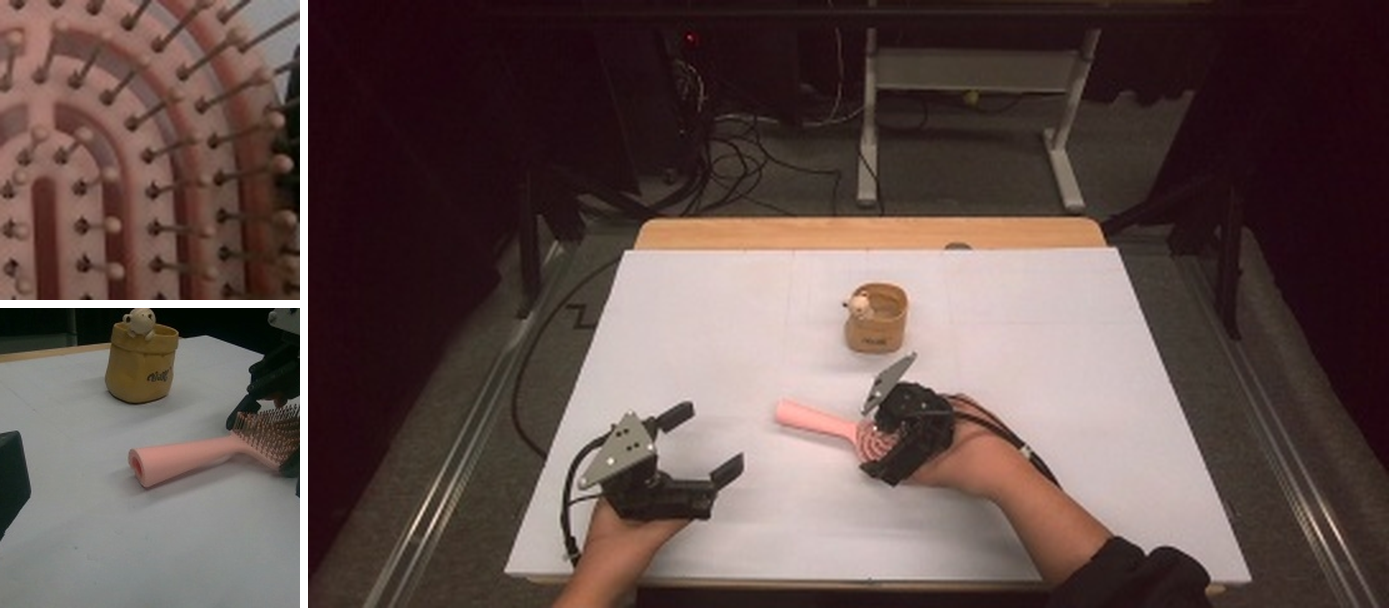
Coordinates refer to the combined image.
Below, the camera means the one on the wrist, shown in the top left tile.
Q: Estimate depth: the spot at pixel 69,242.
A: 7.8 centimeters
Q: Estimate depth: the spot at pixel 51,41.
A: 7.4 centimeters
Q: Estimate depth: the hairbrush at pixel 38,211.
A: 7.8 centimeters
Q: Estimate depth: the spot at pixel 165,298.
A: 8.2 centimeters
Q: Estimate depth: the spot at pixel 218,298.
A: 8.4 centimeters
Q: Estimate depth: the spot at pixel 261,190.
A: 8.6 centimeters
